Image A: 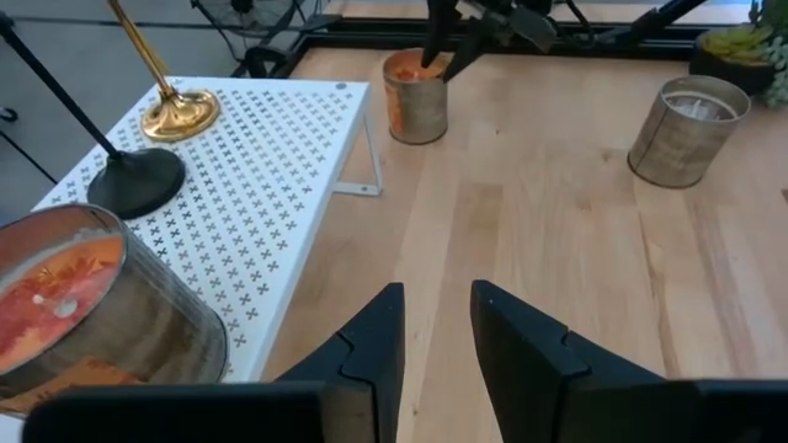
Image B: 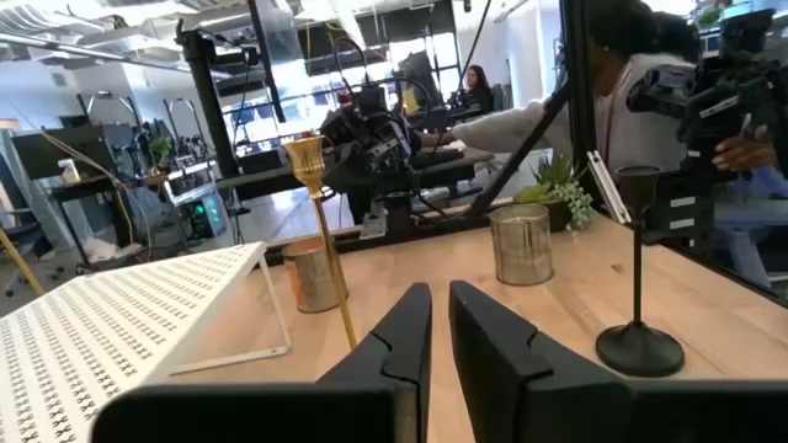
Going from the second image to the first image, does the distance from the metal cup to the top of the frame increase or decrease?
decrease

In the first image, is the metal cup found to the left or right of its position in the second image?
right

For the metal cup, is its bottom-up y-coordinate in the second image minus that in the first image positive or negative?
negative

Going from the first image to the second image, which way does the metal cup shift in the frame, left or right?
left

